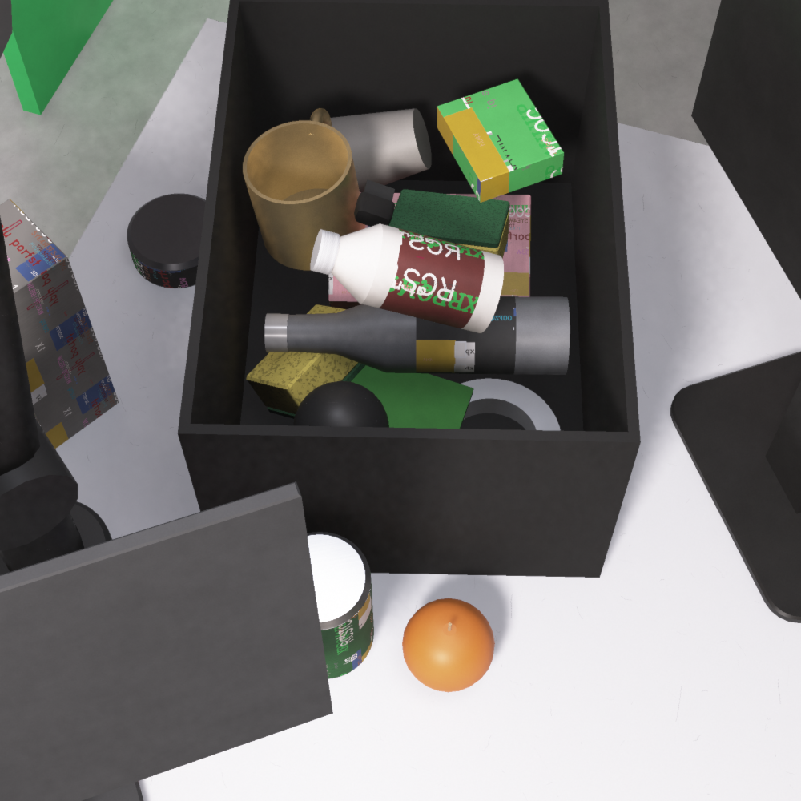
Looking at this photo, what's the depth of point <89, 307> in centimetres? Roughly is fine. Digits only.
122
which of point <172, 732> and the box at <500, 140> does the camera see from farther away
box at <500, 140>
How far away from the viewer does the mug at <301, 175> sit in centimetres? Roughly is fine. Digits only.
113
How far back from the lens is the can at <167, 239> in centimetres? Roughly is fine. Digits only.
121
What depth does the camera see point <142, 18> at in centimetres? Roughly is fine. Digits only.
240
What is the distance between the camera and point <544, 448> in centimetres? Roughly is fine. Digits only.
91
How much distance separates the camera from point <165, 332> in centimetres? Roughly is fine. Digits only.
120
